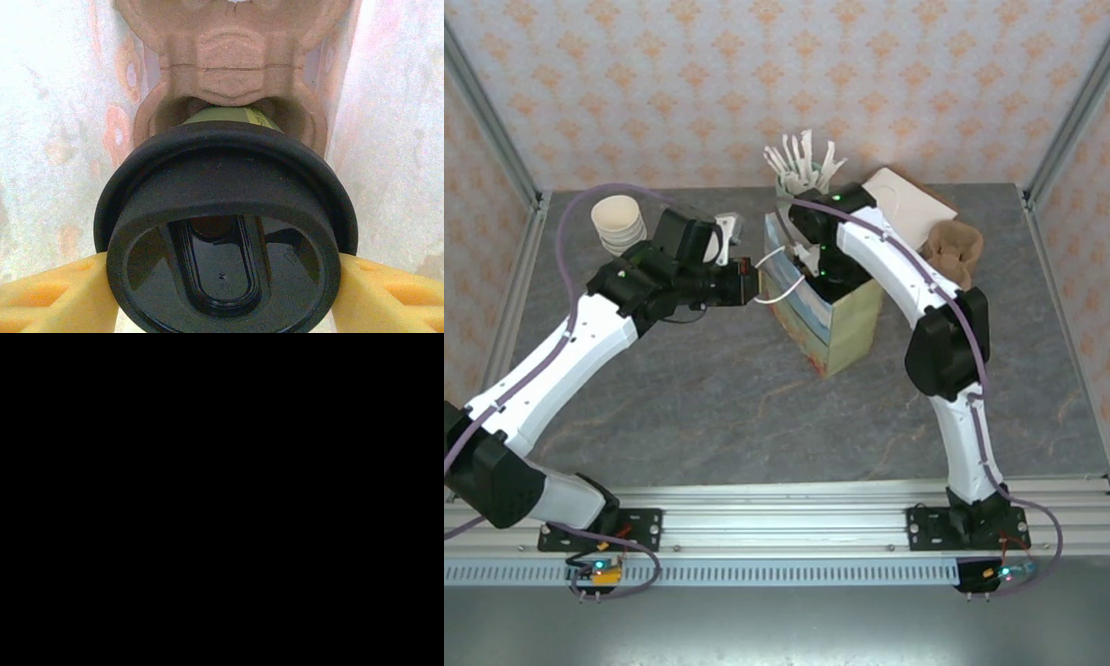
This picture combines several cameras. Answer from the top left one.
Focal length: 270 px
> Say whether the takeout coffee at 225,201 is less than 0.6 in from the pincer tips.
No.
